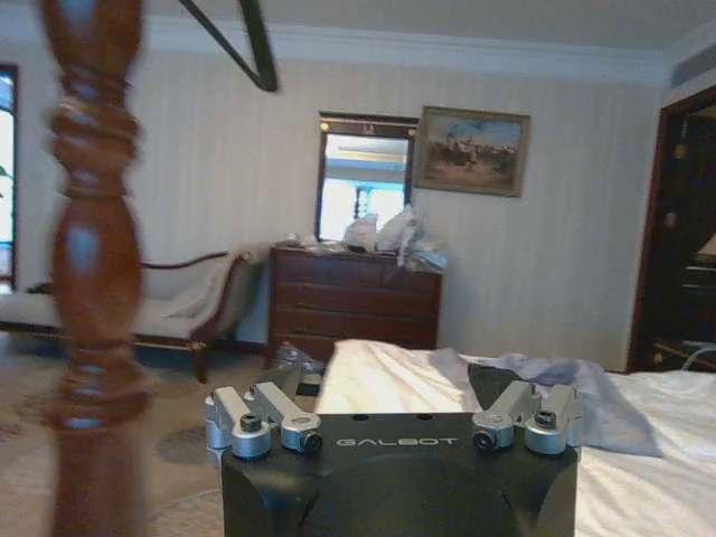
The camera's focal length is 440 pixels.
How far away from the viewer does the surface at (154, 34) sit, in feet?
10.8 feet
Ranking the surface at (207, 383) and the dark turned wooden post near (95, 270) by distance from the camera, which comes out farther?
the surface at (207, 383)
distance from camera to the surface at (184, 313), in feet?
9.1 feet
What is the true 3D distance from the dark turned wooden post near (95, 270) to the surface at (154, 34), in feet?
12.1 feet
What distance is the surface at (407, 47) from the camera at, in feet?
10.7 feet
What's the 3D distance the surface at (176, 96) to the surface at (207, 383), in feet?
7.1 feet
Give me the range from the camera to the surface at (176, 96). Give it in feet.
10.9 feet
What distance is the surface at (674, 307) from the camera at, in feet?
10.2 feet
